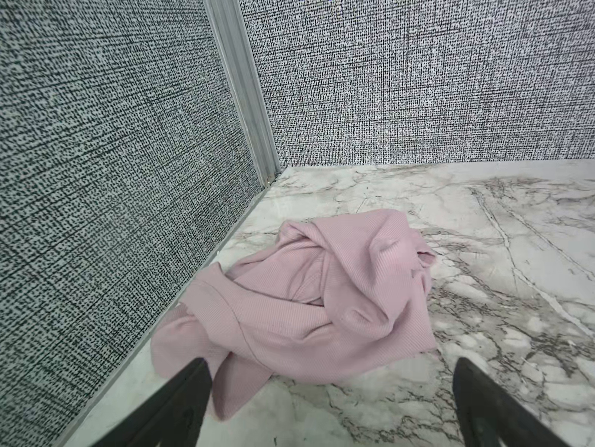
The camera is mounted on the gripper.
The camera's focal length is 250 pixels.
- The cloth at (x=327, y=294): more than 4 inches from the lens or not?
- Yes
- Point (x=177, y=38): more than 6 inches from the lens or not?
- Yes
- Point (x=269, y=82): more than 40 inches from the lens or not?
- No
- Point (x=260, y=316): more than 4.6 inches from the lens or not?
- Yes
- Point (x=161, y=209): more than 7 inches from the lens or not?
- Yes
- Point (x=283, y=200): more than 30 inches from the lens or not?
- No
